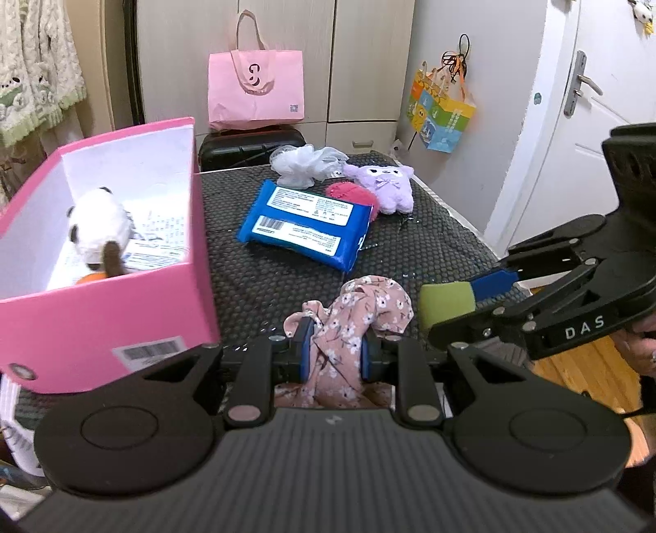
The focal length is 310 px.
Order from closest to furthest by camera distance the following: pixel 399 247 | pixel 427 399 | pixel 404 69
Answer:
pixel 427 399
pixel 399 247
pixel 404 69

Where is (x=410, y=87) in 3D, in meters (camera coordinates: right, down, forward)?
(0.333, -0.711, 1.141)

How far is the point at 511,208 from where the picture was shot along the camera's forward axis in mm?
862

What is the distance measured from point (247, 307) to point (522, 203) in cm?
93.9

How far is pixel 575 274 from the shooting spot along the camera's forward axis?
0.422 ft

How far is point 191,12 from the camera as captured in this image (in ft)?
2.25

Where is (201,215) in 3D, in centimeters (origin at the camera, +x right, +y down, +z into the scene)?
(-13.1, -3.8, 28.7)

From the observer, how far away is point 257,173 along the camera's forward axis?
450 millimetres

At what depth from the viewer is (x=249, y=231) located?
314 millimetres

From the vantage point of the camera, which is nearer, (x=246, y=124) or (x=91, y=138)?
(x=91, y=138)

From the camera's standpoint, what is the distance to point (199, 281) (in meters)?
0.16

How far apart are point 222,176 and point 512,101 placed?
0.79 m

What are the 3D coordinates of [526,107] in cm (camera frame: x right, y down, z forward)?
(53.0, -40.0, 64.2)

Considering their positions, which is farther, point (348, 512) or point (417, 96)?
point (417, 96)

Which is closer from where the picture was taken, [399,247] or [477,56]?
[399,247]

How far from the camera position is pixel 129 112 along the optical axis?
3.225 feet

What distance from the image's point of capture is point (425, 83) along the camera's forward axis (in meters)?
0.90

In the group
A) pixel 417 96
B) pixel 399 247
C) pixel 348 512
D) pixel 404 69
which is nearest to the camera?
pixel 348 512

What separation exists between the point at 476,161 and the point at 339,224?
2.562ft

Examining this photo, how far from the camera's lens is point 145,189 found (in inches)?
14.03

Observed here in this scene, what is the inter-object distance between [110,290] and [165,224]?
23.6 centimetres

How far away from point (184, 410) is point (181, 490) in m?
0.02

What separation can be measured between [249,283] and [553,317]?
0.813ft
